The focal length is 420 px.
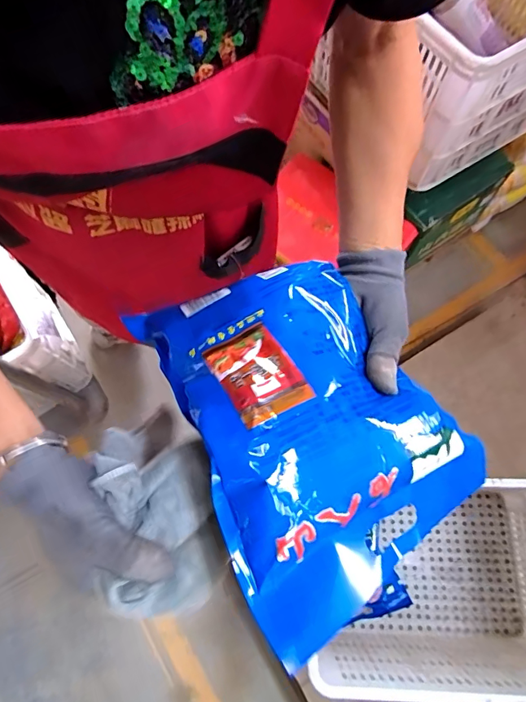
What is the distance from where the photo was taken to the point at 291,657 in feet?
0.744

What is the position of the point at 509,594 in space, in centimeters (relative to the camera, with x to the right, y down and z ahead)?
(57.1, 56.7, 99.3)

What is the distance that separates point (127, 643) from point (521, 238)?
1680 millimetres

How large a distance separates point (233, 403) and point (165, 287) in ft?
0.848

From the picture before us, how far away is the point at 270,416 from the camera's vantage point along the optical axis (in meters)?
0.281

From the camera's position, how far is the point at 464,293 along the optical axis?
146.8 centimetres

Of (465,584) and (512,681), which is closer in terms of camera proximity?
(512,681)

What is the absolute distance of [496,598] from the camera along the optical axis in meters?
0.992

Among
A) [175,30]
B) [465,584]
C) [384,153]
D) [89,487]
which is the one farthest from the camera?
[465,584]

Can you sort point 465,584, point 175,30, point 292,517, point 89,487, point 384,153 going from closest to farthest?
point 175,30 < point 292,517 < point 89,487 < point 384,153 < point 465,584

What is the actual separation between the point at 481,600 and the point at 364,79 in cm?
111.9

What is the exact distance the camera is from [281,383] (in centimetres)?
29.2

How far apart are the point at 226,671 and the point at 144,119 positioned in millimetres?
1311

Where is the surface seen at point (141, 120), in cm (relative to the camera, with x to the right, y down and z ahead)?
(-5.2, -9.8, 18.0)

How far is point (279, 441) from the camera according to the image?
0.273m

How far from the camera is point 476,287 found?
1452 mm

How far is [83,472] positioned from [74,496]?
0.027 metres

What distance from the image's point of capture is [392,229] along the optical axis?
0.378 meters

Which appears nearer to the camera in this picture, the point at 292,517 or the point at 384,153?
the point at 292,517

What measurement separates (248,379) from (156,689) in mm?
1186

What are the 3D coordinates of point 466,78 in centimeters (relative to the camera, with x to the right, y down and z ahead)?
(31.7, -42.5, 68.3)

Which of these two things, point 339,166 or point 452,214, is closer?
point 339,166

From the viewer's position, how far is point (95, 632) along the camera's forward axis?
3.496 ft
